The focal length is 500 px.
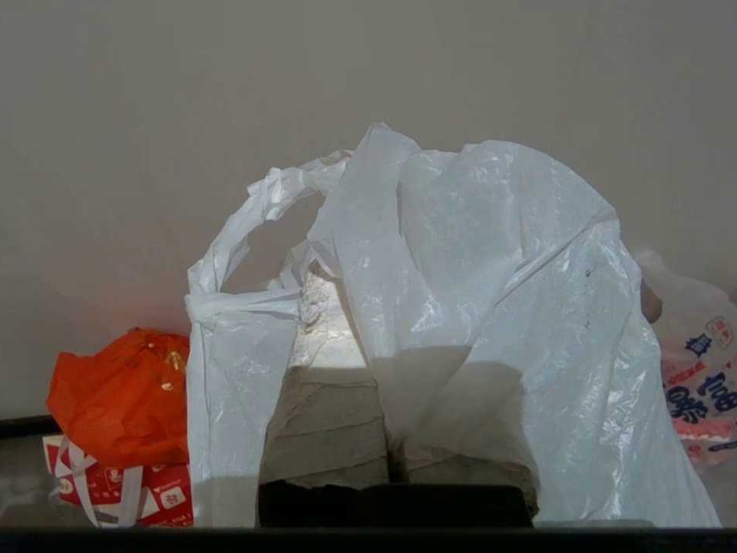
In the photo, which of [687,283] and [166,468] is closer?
[166,468]

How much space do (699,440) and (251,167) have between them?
30.10 inches

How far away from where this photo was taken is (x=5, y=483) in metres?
0.830

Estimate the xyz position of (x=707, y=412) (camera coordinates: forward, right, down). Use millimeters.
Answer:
(764, 490, 199)

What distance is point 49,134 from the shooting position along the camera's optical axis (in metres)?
0.537

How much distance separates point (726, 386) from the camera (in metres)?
0.755

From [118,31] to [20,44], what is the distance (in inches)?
3.98

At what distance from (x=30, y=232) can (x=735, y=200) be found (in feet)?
3.296

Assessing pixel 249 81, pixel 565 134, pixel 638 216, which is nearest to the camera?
pixel 249 81

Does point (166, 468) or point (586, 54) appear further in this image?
point (166, 468)

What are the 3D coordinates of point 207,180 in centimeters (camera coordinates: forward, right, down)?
(61.1, -20.4, -12.1)

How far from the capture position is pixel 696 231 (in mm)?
814

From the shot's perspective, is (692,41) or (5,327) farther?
(5,327)

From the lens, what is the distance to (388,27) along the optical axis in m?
0.528

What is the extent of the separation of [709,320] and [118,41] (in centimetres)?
87.9

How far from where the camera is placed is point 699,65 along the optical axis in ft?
2.043

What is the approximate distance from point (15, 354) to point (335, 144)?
0.632 metres

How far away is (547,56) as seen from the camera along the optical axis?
0.581 m

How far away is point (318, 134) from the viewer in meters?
0.597

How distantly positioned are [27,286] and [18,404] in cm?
32.2

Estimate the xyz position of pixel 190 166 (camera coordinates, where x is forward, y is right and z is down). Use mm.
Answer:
(594, -221, -136)

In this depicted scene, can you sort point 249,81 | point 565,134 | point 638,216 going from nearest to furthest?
point 249,81 → point 565,134 → point 638,216

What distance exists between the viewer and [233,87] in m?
0.541
